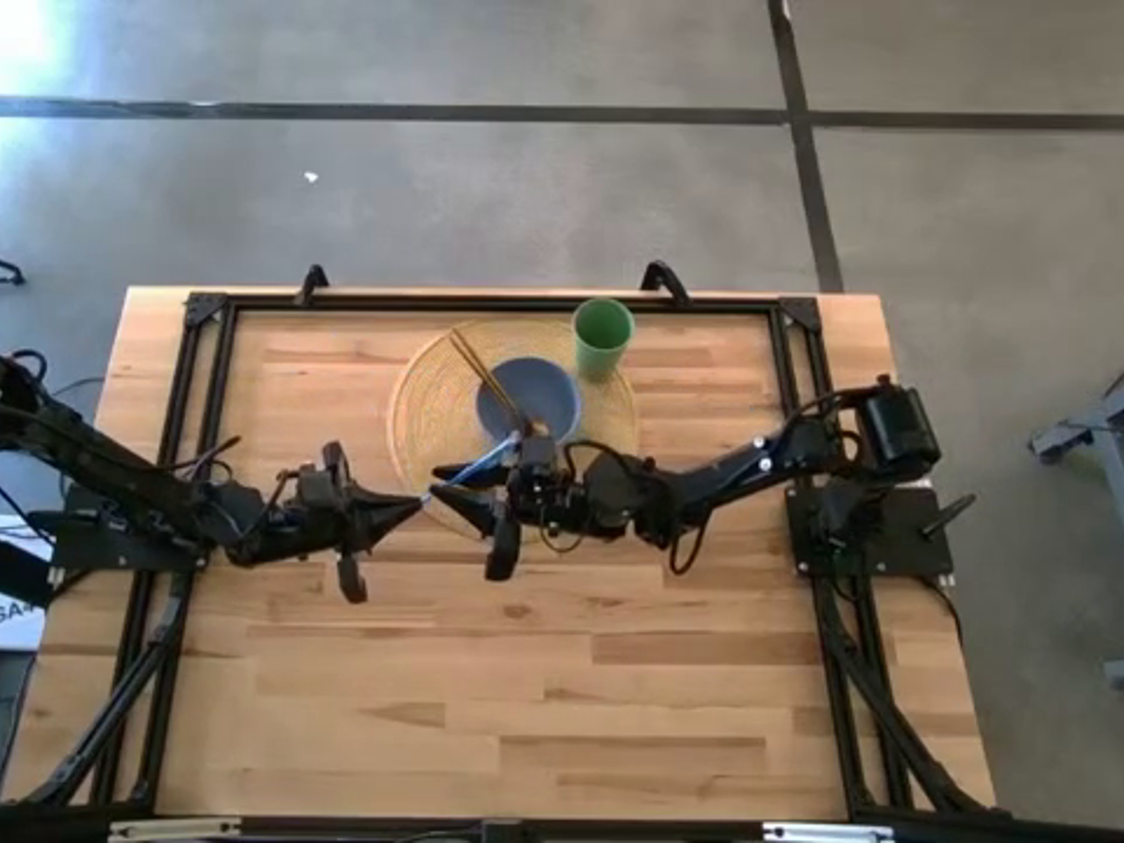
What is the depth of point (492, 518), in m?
0.771
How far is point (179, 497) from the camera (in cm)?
79.1
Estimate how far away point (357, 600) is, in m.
0.789
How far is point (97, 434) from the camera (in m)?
0.731
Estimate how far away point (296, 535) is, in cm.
79.3
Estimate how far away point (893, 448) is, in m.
0.679
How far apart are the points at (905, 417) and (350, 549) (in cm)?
56.4
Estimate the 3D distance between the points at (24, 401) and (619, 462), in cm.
59.3
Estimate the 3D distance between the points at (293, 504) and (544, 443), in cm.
28.2
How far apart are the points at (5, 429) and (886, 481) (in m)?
0.846
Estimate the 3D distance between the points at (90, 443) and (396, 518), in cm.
31.8
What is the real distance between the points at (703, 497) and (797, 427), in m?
0.120
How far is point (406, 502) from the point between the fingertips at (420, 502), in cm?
1.7
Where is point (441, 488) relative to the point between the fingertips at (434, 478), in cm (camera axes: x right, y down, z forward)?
0.9, 0.9, -1.5
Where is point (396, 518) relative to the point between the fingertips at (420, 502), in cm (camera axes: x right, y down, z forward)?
-2.5, 1.8, -0.7
